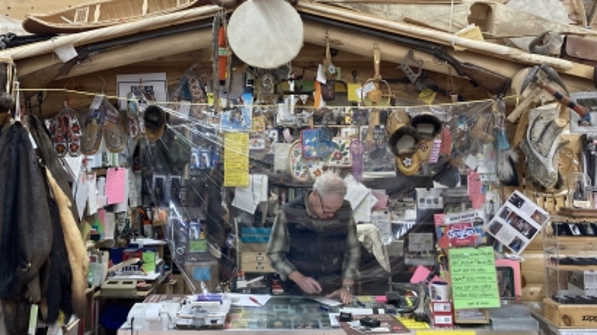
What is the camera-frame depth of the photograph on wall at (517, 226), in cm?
287.5
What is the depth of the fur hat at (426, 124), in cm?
286.1
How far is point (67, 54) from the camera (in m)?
2.871
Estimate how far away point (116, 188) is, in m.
3.297
